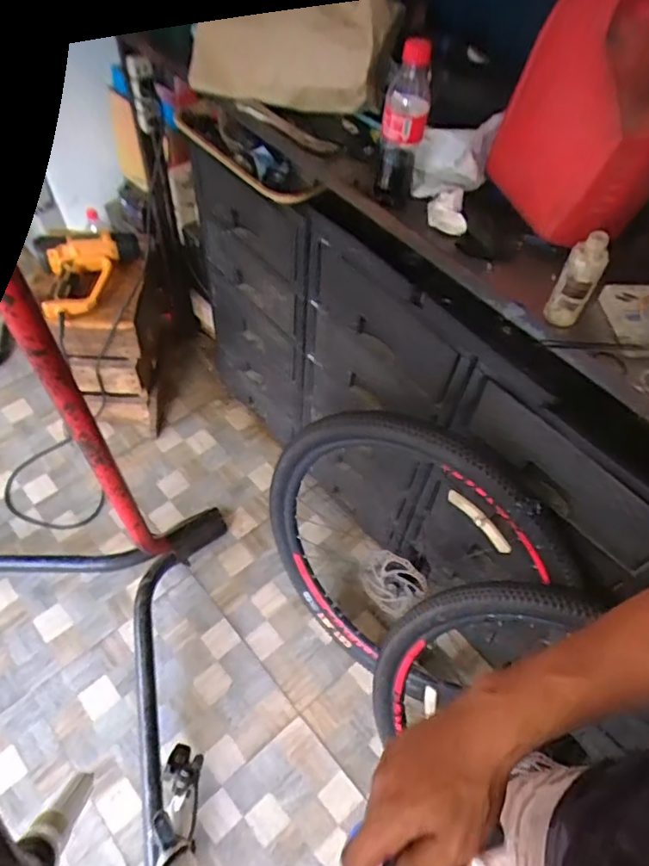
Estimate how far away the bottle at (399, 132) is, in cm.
73.3
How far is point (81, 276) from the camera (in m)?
1.264
